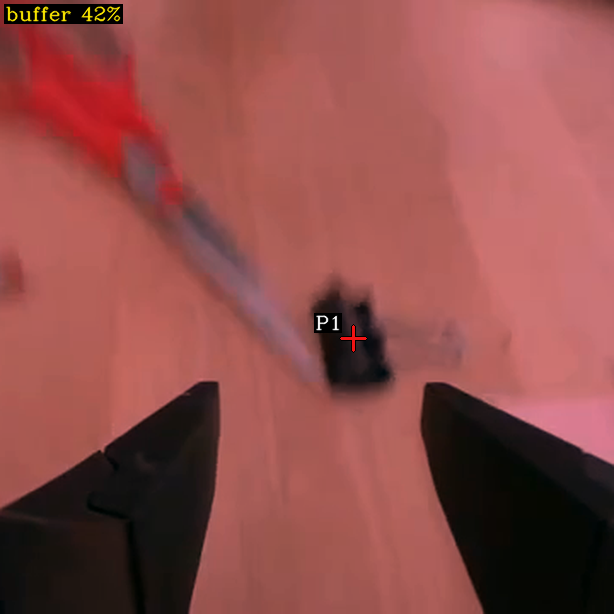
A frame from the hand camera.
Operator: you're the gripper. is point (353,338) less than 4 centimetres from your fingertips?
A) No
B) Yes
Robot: A
